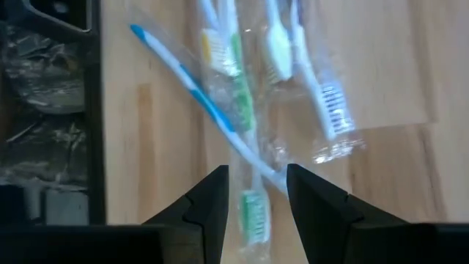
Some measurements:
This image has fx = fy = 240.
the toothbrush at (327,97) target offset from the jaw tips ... Right: 0.04 meters, up: 0.03 meters and forward: 0.03 meters.
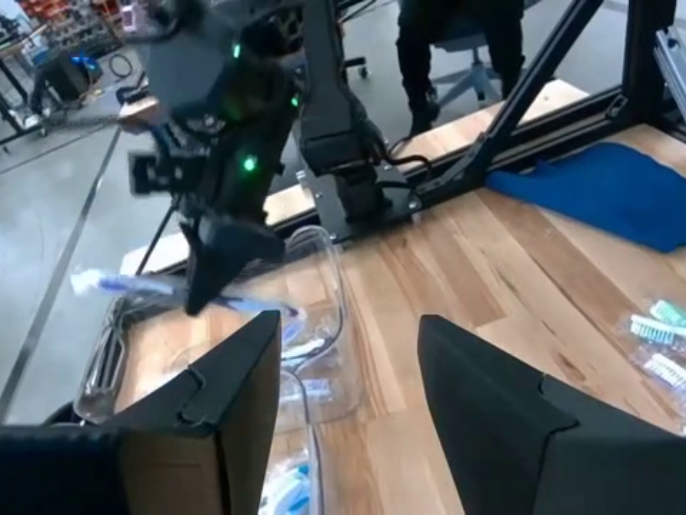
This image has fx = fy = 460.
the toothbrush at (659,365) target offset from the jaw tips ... Right: 0.26 meters, down: 0.14 meters and forward: 0.22 meters.
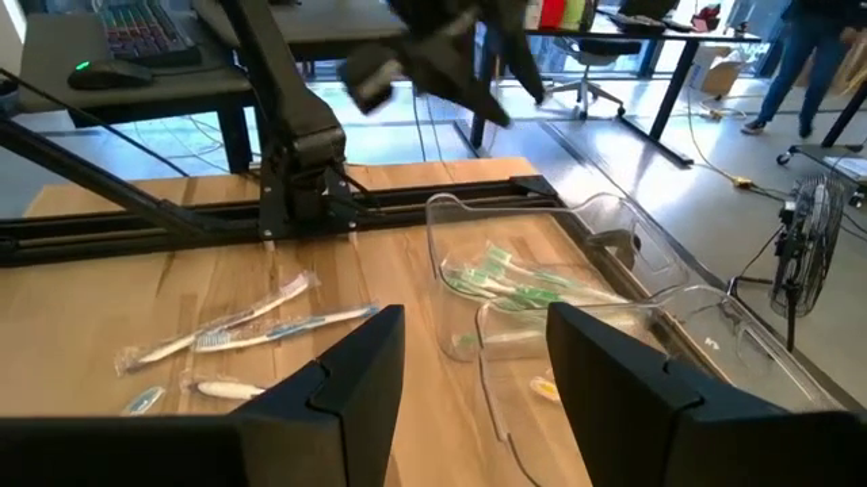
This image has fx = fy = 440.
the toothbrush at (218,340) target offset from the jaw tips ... Left: 0.24 meters, down: 0.19 meters and forward: 0.28 meters.
